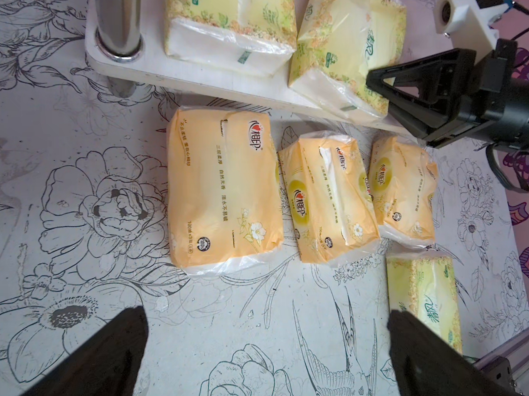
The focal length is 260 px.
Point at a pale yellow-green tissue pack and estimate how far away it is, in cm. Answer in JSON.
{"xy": [230, 13], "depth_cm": 17.7}
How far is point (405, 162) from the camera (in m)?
0.34
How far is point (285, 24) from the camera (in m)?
0.20
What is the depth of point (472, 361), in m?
0.41
